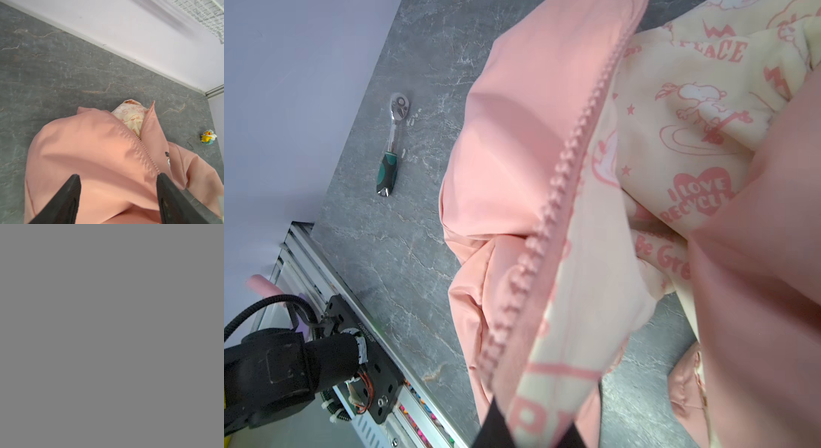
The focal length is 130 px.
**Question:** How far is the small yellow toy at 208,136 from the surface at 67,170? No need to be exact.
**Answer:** 60 centimeters.

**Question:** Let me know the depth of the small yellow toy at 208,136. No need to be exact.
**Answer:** 54 centimeters.

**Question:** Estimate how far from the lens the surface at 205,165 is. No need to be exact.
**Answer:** 38 centimeters.

